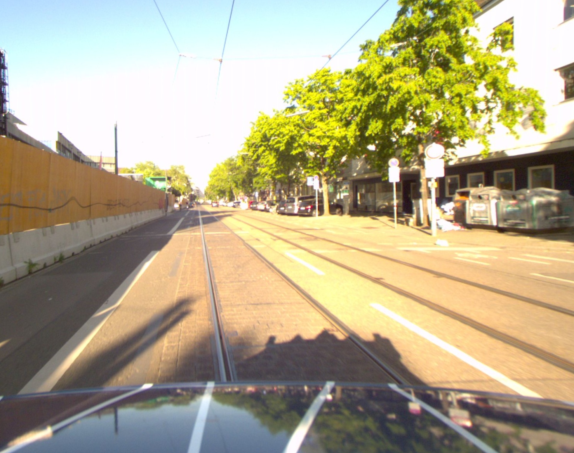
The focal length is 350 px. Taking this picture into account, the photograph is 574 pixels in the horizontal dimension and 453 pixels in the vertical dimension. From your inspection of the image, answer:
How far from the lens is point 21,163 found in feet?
22.0

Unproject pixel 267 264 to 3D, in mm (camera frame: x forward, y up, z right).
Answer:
(9261, -960, -609)

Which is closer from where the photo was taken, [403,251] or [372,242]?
[403,251]

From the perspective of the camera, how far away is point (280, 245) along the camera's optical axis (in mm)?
12804

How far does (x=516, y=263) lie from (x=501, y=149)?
12.3m

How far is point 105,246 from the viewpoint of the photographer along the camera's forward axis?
1325 cm

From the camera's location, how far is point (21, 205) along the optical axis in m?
6.87

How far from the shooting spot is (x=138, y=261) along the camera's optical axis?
31.3ft

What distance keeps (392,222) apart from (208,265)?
16104 millimetres

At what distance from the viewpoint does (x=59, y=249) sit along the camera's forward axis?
29.3 feet

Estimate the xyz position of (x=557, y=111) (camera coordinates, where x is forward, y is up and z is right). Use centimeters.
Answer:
(1739, 490, 1090)

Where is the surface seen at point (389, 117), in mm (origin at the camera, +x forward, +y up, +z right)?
(17646, 5118, 4499)

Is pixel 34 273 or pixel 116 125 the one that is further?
pixel 116 125

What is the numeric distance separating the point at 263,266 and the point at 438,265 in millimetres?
4111

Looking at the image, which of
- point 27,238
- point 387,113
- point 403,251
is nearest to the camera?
point 27,238

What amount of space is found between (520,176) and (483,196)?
4949 mm

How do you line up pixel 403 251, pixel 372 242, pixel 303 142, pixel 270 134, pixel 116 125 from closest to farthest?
pixel 403 251, pixel 372 242, pixel 270 134, pixel 303 142, pixel 116 125

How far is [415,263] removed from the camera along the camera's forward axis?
9.46 m

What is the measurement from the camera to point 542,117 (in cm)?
1494

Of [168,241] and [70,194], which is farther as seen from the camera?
[168,241]

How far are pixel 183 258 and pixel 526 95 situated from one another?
1391 cm

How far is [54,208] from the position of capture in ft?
28.6

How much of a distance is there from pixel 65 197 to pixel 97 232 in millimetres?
3646
